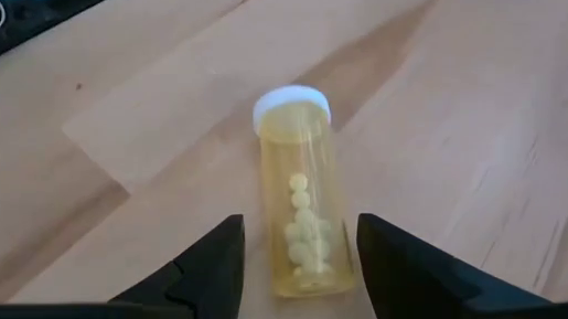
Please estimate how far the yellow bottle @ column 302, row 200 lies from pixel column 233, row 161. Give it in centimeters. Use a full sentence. Going straight from the yellow bottle @ column 302, row 200 to pixel column 233, row 161 covers 3 cm.
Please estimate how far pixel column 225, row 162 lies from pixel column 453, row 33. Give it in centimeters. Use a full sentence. Going straight from pixel column 225, row 162 to pixel column 453, row 33 covers 14 cm.
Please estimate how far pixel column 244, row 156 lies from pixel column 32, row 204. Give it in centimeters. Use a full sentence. Going straight from pixel column 244, row 156 to pixel column 32, row 204 covers 7 cm.
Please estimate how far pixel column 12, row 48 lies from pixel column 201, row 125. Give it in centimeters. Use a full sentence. Going straight from pixel column 12, row 48 to pixel column 201, row 125 covers 9 cm.
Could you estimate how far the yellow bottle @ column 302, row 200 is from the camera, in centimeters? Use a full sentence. The yellow bottle @ column 302, row 200 is at a depth of 12 cm.
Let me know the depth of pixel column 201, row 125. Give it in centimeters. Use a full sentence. The camera is separated from pixel column 201, row 125 by 14 cm.
